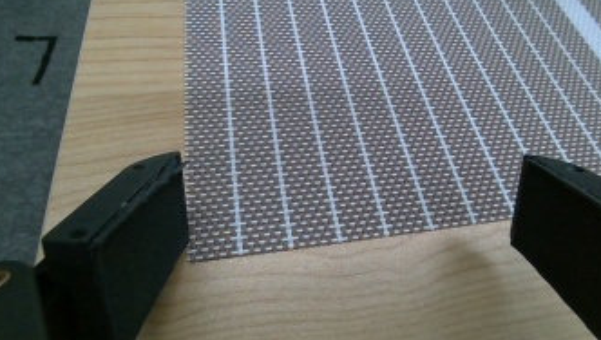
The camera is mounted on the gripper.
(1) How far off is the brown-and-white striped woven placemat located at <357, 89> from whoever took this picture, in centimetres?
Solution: Looks like 13 centimeters.
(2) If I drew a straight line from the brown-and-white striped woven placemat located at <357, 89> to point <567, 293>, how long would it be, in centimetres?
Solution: approx 8 centimeters
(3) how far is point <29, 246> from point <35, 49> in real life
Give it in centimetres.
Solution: Roughly 52 centimeters.
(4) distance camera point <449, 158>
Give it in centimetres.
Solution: 12 centimeters from the camera.
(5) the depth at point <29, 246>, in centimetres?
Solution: About 74 centimeters.
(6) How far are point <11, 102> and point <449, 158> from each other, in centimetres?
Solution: Approximately 105 centimeters.
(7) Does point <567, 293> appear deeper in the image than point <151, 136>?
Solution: no
